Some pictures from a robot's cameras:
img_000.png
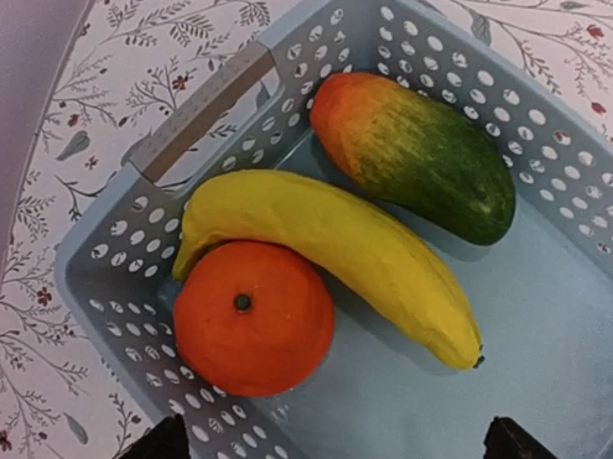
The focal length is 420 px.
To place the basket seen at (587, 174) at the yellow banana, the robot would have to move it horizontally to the left in the image.
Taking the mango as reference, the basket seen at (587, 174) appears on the right side in the photo.
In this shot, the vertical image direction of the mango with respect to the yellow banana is up.
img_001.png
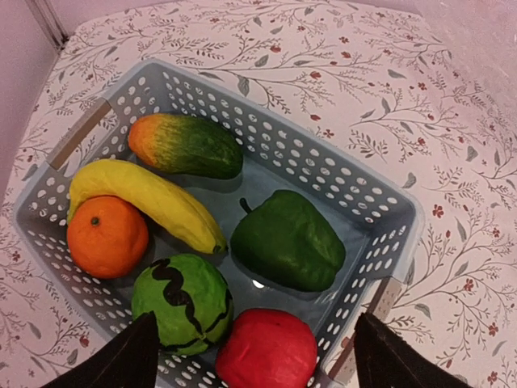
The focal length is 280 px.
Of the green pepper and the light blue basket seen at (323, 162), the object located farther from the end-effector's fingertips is the light blue basket.
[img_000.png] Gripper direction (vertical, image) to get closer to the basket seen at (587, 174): up.
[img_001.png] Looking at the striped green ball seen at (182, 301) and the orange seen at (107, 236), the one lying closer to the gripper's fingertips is the striped green ball.
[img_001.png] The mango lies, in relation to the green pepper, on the left side of it in the image.
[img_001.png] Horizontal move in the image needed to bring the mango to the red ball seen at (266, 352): right.
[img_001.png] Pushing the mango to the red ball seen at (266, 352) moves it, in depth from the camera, closer
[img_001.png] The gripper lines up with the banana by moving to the left.
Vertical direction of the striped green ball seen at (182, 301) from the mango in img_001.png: down
